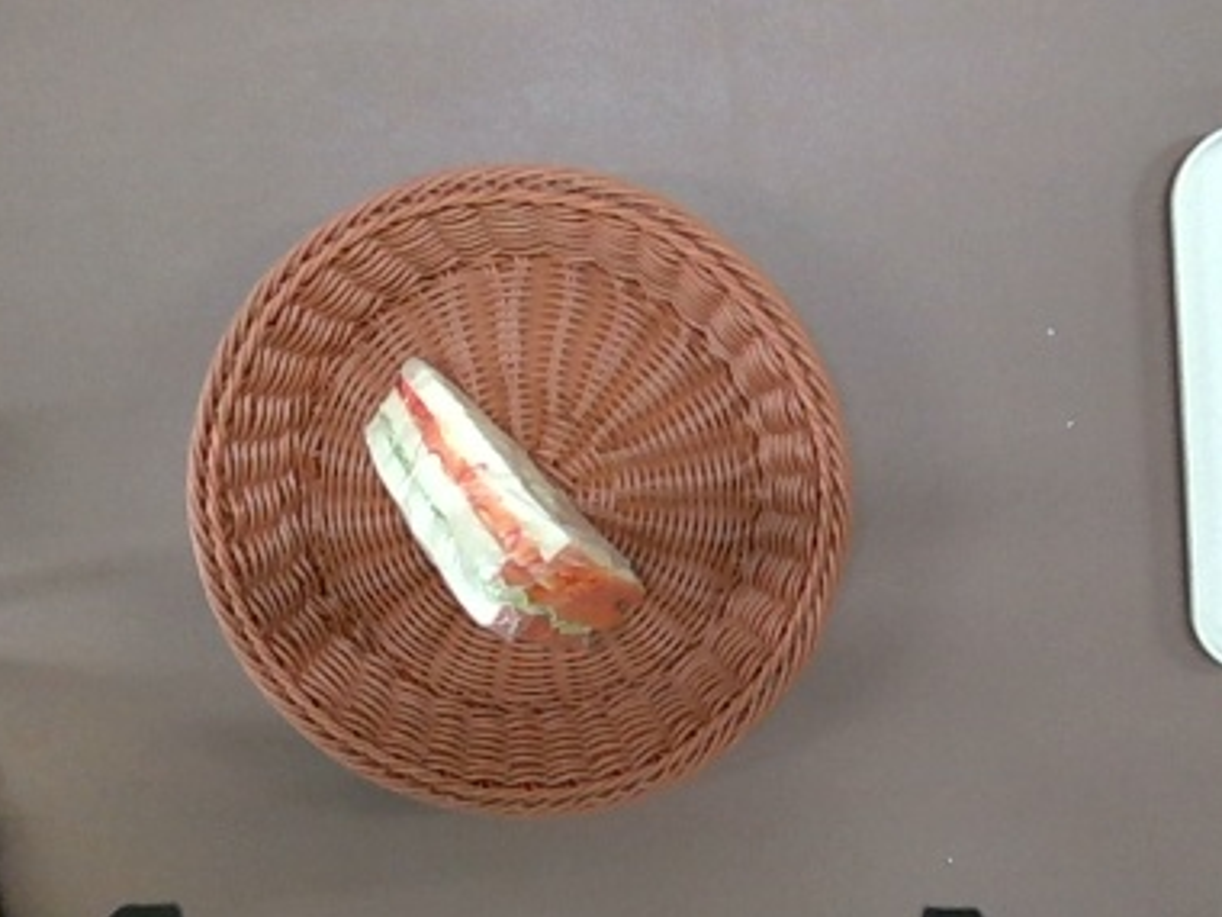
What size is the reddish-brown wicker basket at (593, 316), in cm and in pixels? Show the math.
True size ~ 29.0 cm
Edges: (191, 490), (847, 490)
Size in the image = 847 - 191 = 656 px
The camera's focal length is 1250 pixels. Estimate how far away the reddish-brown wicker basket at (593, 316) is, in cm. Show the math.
Distance = focal length * true size / size in the image = 1250 * 29.0 / 656 = 55.3 cm
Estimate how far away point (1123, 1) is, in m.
0.564
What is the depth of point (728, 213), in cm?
58.2
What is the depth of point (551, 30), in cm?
56.4
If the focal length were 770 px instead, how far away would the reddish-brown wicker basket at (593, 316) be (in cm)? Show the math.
Distance = focal length * true size / size in the image = 770 * 29.0 / 656 = 34.0 cm
